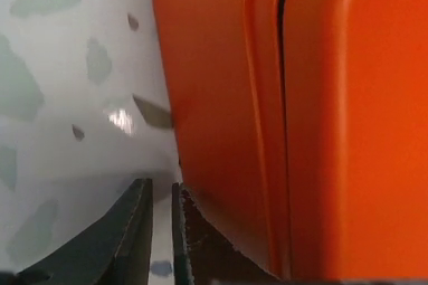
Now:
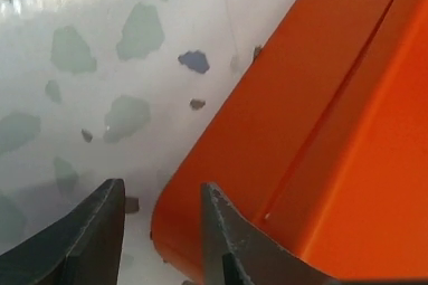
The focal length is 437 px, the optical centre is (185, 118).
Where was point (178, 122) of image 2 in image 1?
hidden
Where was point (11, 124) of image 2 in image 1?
out of view
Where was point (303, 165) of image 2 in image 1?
moved
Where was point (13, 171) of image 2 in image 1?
[41, 39]
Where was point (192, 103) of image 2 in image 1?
hidden
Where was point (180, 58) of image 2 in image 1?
out of view
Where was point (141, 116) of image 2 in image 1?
hidden
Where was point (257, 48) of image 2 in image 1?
out of view
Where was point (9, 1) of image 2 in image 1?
out of view
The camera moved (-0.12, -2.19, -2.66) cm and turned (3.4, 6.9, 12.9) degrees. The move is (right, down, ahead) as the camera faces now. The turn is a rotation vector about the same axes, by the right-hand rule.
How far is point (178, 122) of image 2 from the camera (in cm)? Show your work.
Match in image 1: hidden, so can't triangulate
Depth by eye ≈ 18.2 cm
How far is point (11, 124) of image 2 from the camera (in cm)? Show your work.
Match in image 1: out of view, so can't triangulate
Depth by eye ≈ 14.4 cm
